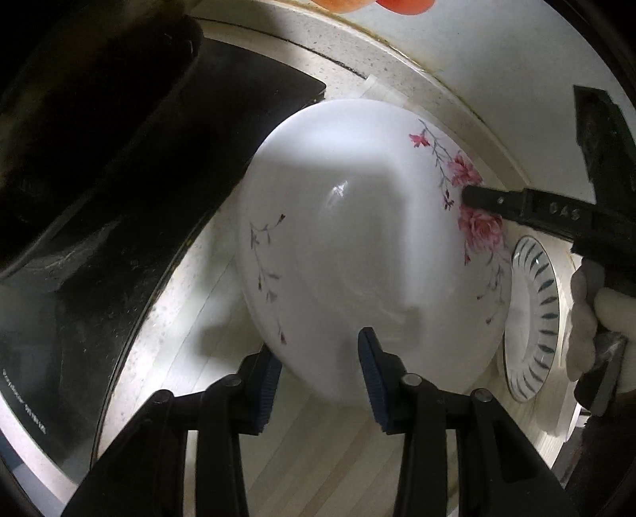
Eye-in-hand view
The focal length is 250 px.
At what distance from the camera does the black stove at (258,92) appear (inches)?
5.8 in
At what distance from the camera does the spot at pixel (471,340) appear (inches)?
5.6 in
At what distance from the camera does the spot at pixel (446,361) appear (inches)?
5.4 in
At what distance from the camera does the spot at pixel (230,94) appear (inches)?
5.5 in
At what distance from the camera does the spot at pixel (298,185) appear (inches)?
5.5 in
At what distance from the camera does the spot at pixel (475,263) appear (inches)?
5.9 in
